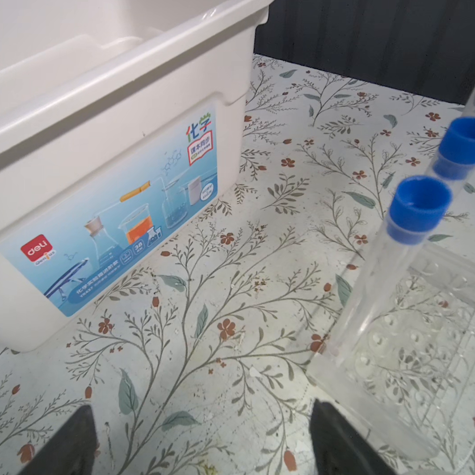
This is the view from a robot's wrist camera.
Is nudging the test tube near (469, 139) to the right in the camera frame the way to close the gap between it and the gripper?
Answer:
no
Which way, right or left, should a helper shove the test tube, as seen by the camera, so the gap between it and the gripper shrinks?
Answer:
left
